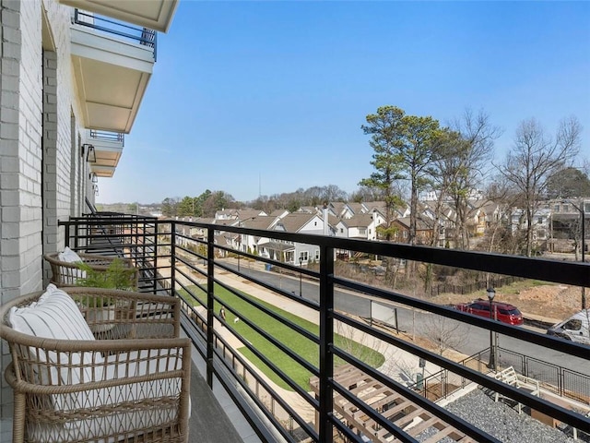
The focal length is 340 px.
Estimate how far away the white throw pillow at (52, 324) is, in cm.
95.6
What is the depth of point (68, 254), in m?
2.222
